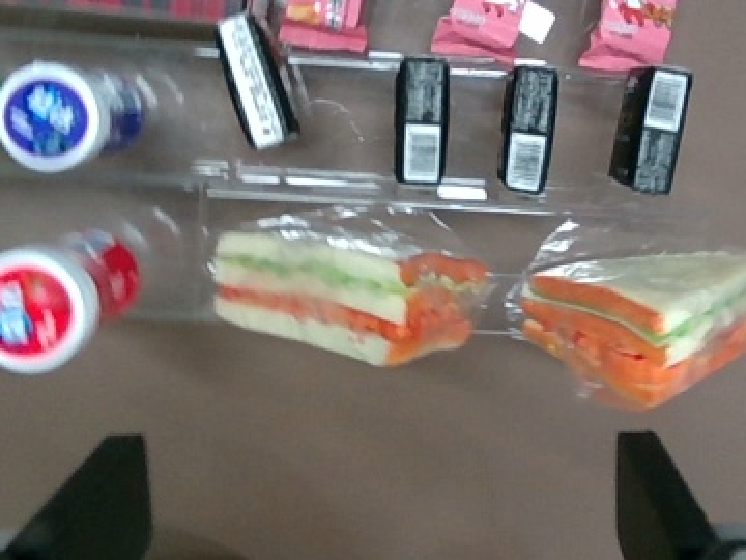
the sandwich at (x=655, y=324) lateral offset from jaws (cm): right by 10.4
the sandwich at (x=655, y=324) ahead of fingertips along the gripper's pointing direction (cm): 19.5
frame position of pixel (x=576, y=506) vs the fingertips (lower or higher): lower
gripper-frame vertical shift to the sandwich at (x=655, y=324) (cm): down by 4.1
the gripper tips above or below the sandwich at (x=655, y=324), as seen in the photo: below
